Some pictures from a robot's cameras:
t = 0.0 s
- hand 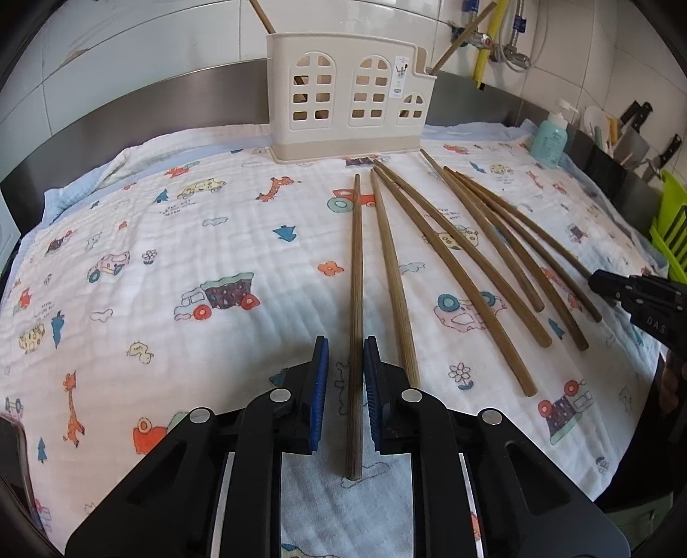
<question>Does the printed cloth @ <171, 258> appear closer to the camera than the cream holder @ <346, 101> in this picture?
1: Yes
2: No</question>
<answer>1</answer>
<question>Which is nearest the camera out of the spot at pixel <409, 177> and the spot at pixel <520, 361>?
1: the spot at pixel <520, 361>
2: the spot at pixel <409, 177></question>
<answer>1</answer>
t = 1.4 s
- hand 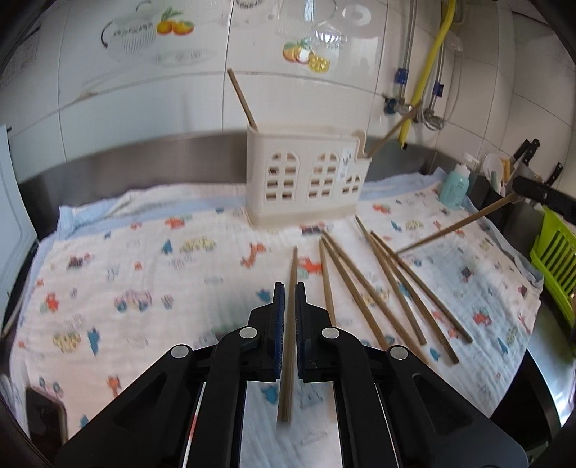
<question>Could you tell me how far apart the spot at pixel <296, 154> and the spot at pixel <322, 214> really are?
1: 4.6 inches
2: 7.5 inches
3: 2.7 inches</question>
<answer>1</answer>
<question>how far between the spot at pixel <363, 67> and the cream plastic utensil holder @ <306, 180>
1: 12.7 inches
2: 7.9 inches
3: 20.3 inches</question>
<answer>1</answer>
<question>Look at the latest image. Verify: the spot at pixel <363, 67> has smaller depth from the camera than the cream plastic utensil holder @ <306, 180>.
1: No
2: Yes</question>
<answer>1</answer>
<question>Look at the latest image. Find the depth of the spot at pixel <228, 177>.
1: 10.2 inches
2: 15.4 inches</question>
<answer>2</answer>
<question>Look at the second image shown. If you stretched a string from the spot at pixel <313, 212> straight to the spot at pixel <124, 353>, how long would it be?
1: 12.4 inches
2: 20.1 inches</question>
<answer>1</answer>
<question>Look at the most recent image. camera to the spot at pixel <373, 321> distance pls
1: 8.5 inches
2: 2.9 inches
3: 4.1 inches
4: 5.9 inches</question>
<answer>1</answer>
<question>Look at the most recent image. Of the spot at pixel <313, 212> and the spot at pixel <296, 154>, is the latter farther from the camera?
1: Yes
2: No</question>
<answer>2</answer>
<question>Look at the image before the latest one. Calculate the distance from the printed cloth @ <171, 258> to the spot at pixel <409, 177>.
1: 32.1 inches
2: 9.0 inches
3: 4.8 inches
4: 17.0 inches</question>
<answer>2</answer>
